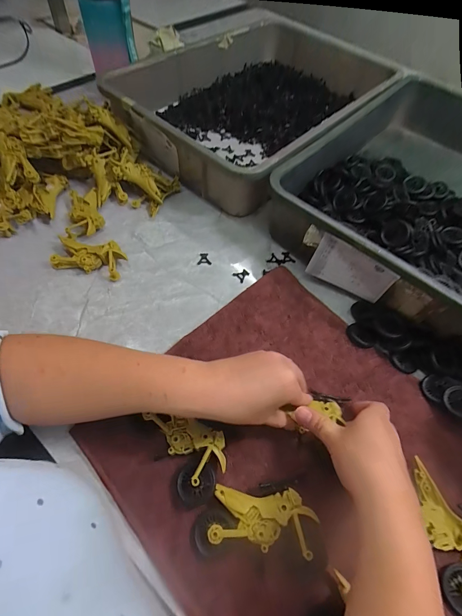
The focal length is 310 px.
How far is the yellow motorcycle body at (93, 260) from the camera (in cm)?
44.7
